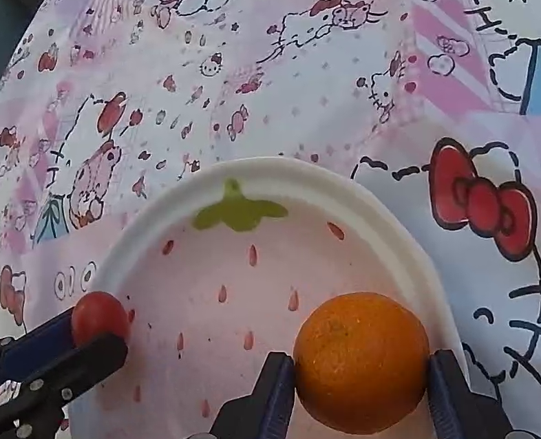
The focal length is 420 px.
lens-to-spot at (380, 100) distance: 16.9 centimetres
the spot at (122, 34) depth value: 34.9 centimetres
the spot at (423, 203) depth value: 14.6 centimetres
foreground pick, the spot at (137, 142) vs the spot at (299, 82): the spot at (299, 82)
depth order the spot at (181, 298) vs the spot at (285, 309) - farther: the spot at (181, 298)
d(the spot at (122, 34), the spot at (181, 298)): 26.8 centimetres
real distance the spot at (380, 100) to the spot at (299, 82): 5.0 centimetres
